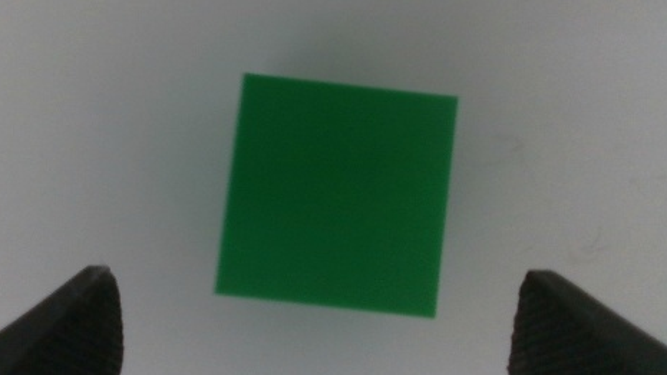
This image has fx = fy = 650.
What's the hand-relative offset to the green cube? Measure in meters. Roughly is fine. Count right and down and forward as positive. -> +0.00, +0.00, +0.03
